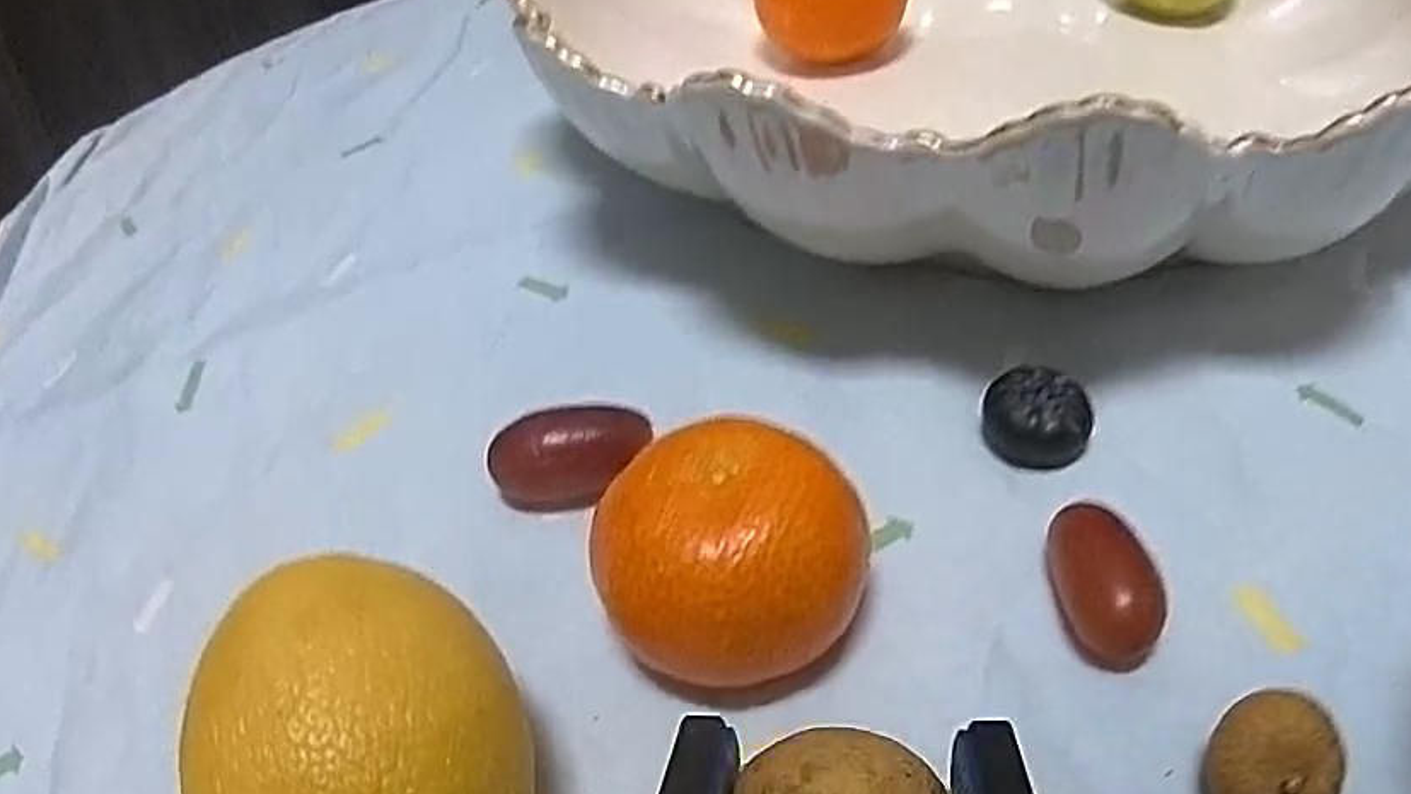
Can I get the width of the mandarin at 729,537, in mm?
Roughly 44 millimeters.
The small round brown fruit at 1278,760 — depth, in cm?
Roughly 13.7 centimeters.
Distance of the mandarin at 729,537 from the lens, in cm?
Roughly 15.7 centimeters.
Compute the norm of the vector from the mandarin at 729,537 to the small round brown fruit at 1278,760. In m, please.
Roughly 0.088 meters.
